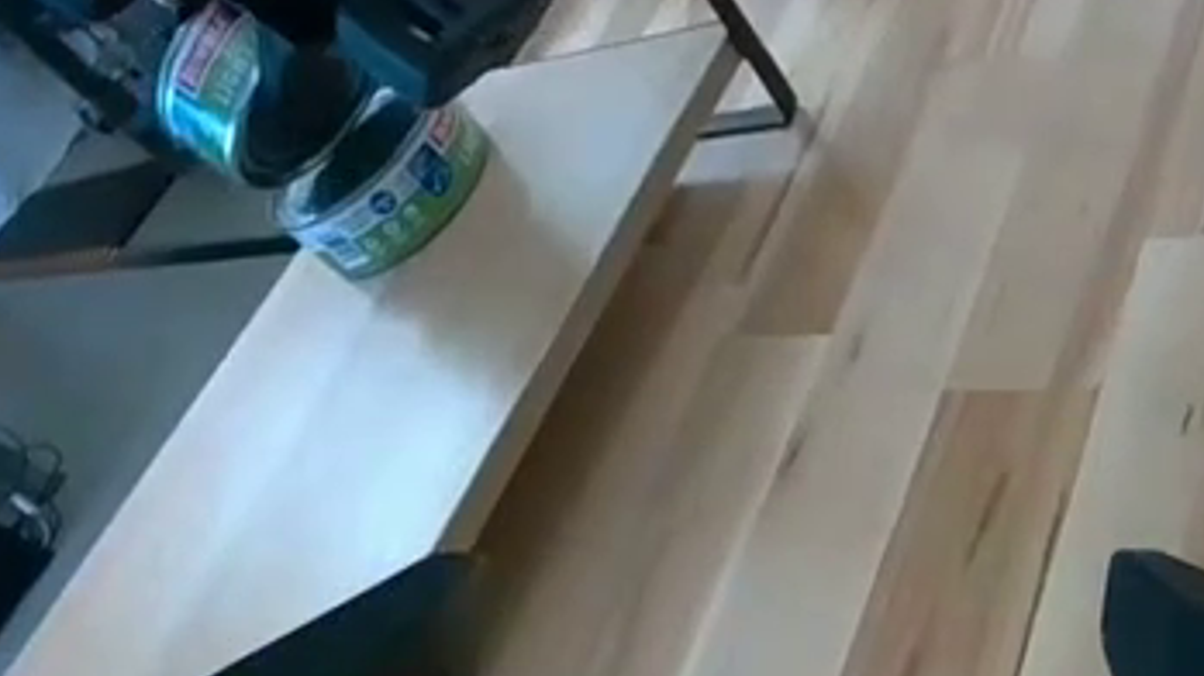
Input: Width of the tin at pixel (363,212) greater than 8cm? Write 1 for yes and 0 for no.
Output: 0
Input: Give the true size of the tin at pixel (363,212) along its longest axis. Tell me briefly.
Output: Best guess, 8cm.
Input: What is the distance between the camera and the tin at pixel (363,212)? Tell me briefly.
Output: Its depth is about 41cm.
